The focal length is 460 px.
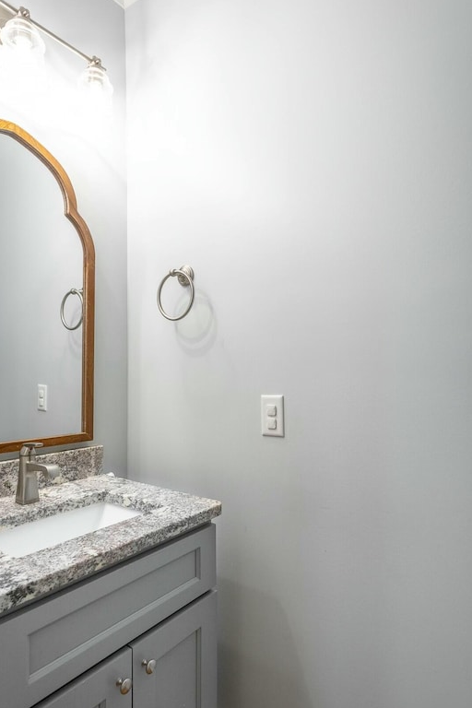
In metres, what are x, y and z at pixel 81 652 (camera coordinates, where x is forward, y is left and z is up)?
(0.85, 0.30, -0.58)

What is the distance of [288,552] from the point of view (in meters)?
1.28

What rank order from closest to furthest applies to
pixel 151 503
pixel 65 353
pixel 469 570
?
pixel 469 570, pixel 151 503, pixel 65 353

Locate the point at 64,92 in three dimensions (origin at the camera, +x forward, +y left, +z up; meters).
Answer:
(1.49, 0.54, 0.83)

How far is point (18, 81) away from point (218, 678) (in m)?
1.89

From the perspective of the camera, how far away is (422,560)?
1.07 metres

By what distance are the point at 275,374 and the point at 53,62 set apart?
1189mm

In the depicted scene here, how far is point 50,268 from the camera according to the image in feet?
4.71

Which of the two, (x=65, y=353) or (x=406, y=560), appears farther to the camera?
(x=65, y=353)

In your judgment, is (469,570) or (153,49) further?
(153,49)

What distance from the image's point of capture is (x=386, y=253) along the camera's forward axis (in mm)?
1154

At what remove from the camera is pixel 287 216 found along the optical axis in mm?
1323

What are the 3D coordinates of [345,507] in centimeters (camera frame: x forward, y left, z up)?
(119, -29, -41)

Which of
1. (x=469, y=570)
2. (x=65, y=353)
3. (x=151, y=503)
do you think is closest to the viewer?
(x=469, y=570)

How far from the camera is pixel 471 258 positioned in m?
1.04

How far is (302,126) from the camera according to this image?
1.30 meters

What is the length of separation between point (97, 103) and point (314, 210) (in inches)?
31.7

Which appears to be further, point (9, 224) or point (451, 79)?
point (9, 224)

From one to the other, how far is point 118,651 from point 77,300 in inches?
40.1

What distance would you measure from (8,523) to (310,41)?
1.49m

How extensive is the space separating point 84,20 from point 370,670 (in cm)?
215

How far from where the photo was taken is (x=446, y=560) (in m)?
1.04

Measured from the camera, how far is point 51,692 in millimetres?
801
